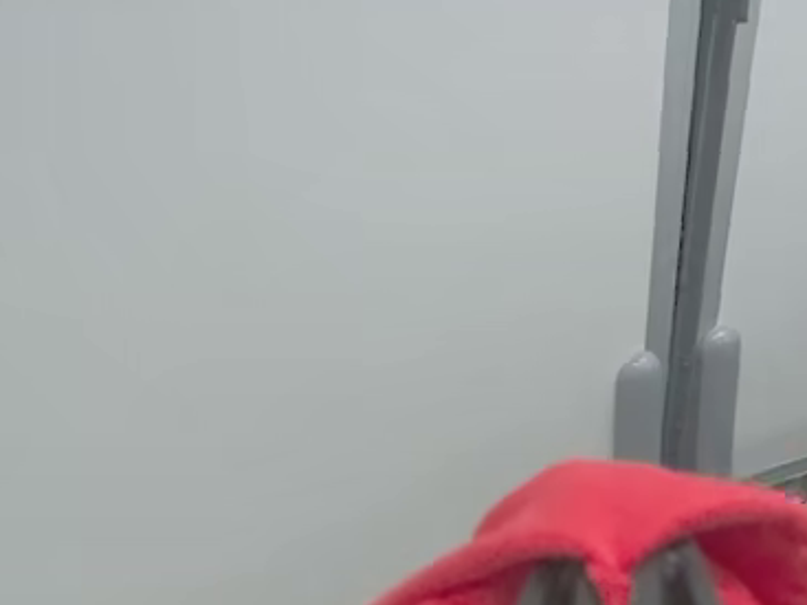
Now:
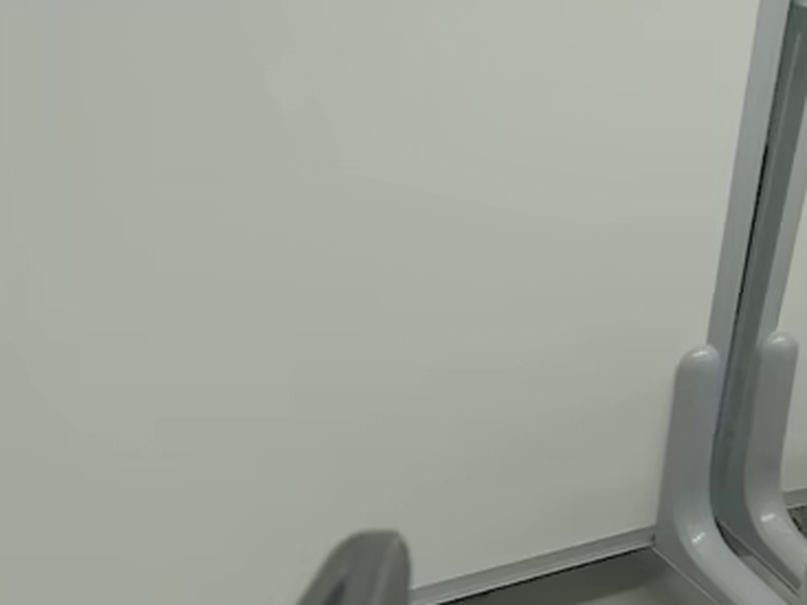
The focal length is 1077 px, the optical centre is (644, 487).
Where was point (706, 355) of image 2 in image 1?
[646, 363]
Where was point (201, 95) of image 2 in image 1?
[60, 183]
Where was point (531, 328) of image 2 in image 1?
[457, 366]
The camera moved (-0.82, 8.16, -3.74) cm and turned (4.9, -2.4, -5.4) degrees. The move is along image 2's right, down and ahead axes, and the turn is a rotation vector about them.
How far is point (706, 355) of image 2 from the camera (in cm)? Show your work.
Match in image 1: (646, 363)
Lens distortion: small
Corrected for the turn = (646, 363) rotated by (-4.9, 2.4, 5.4) degrees = (698, 458)
Parallax in y = 458 − 355 = 103 px
Pixels from centre = 458 − 487 = -29 px
Depth = (focal length × move down − pixels from centre × move ahead) ÷ parallax = (1077 × 8.16 − (-29) × (-3.74)) ÷ 103 = (8788.32 − 108.46) ÷ 103 = 8679.86 ÷ 103 = 84.3 cm
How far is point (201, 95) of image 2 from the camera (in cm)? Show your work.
Match in image 1: (60, 183)
Lens distortion: small
Corrected for the turn = (60, 183) rotated by (-4.9, 2.4, 5.4) degrees = (154, 237)
Parallax in y = 237 − 95 = 142 px
Pixels from centre = 237 − 487 = -250 px
Depth = (focal length × move down − pixels from centre × move ahead) ÷ parallax = (1077 × 8.16 − (-250) × (-3.74)) ÷ 142 = (8788.32 − 935) ÷ 142 = 7853.32 ÷ 142 = 55.3 cm
